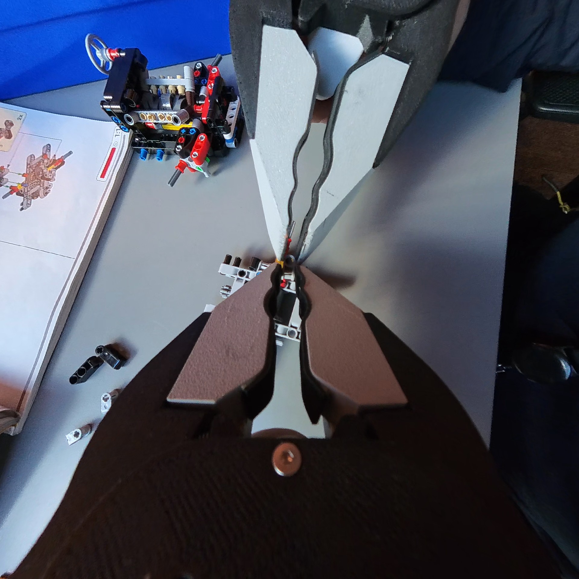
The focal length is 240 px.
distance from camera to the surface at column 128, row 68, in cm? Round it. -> 18 centimeters.
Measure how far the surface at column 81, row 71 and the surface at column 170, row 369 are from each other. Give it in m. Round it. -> 0.33 meters.
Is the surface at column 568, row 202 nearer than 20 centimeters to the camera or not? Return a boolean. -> False
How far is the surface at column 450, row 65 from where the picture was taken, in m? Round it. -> 0.20 meters.
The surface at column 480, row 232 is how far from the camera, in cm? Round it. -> 19 centimeters.
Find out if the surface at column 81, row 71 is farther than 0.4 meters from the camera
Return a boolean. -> False
